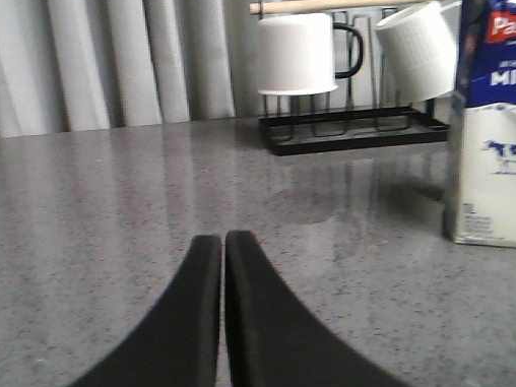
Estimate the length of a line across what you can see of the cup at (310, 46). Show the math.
True span ≈ 8.8 cm
Edges: (310, 13), (310, 93)
Span in pixels = 93 − 13 = 80 px
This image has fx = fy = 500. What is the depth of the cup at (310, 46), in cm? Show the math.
Depth = focal length × true span ÷ span in pixels = 500 × 8.8 ÷ 80 = 55.0 cm
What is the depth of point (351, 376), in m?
0.064
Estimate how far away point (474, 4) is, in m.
0.353
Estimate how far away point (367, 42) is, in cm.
67.5
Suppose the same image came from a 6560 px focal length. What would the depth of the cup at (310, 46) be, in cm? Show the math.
Depth = focal length × true span ÷ span in pixels = 6560 × 8.8 ÷ 80 = 721.6 cm
